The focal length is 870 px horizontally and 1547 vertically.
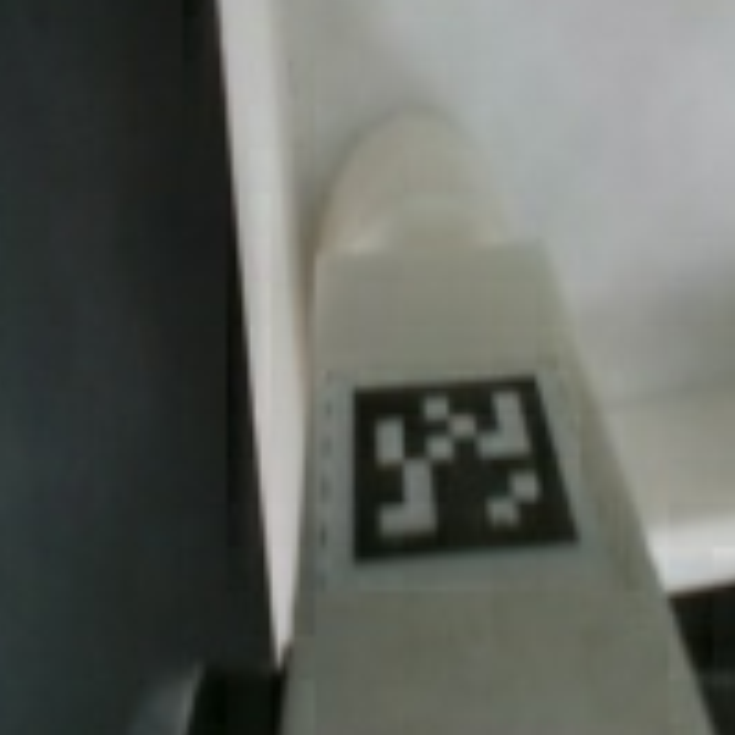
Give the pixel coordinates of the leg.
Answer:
(461, 439)

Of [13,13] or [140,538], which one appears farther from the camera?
[140,538]

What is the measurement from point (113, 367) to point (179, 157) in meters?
0.026

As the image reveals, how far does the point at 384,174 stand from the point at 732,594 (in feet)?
0.262

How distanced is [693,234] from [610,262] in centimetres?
2.1

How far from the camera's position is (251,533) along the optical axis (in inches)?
6.69

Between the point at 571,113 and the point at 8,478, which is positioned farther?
the point at 8,478

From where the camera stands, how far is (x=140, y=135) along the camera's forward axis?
150 millimetres

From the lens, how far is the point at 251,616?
0.174m

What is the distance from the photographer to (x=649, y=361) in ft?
0.465

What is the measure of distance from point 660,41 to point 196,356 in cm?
8.8

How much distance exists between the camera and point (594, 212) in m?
0.136

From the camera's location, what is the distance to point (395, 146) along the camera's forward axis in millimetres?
128

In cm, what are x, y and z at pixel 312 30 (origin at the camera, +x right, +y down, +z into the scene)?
(-0.8, -2.9, 13.1)

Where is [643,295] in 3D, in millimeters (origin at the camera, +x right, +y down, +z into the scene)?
(45, -6, 138)

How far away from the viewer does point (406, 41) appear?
0.420ft

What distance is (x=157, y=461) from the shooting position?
0.543ft
